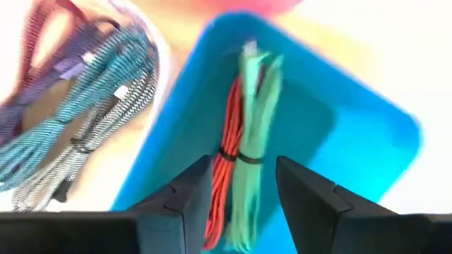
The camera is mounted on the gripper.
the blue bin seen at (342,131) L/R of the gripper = right
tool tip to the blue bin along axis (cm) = 7.3
